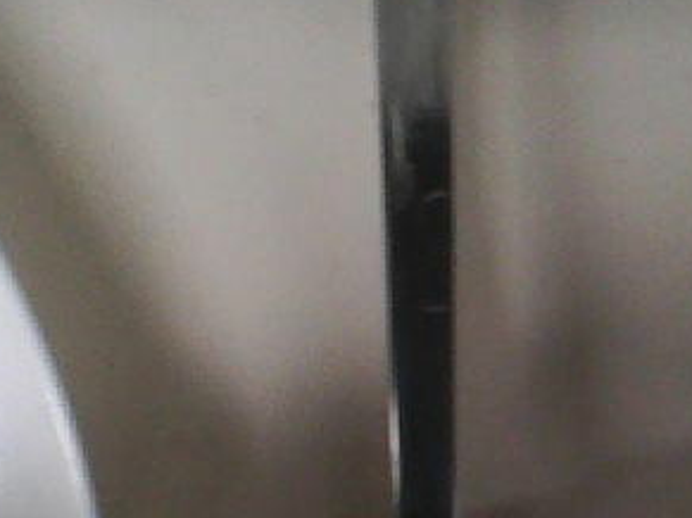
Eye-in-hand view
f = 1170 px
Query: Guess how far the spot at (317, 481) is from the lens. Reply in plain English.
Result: The spot at (317, 481) sits about 5.1 inches away.
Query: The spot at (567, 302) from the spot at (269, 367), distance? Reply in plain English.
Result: Around 1.3 inches.
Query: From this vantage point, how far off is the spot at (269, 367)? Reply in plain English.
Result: Its depth is about 5.1 inches.
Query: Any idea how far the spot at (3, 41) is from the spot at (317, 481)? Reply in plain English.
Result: Roughly 2.2 inches in a straight line.
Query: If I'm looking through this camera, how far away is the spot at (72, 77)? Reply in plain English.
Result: Close to 5.0 inches.
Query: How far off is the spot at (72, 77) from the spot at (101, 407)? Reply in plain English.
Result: Looks like 1.4 inches.
